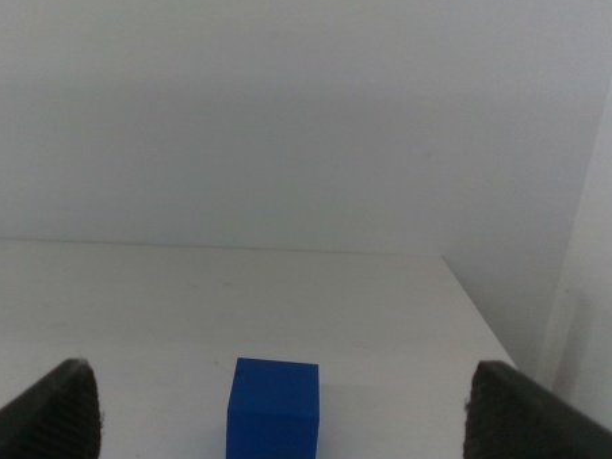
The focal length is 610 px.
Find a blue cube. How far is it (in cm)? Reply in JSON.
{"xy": [274, 406], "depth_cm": 32.8}
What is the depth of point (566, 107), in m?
0.605
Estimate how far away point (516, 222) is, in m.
0.652
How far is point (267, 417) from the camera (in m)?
0.324
